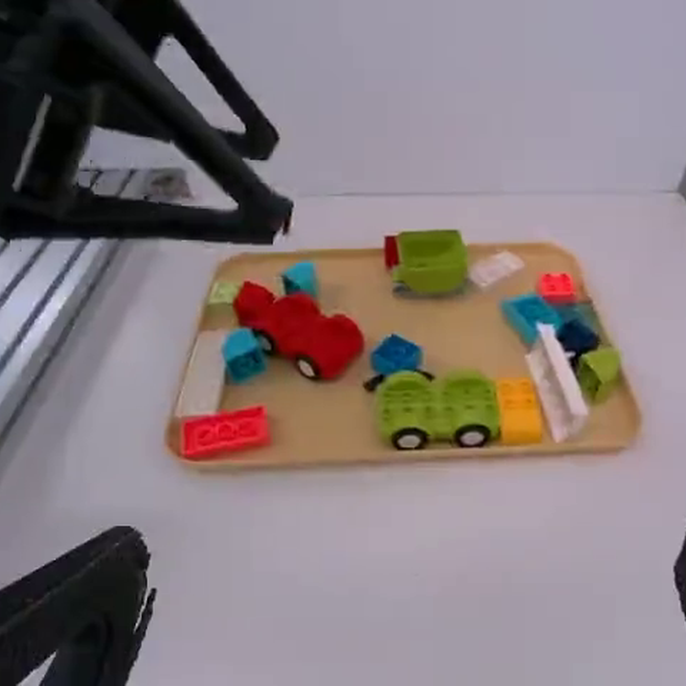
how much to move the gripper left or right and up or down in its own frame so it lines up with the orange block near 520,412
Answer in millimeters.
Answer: right: 84 and down: 164
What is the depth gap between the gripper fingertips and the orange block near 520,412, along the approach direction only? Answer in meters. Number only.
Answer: 0.306
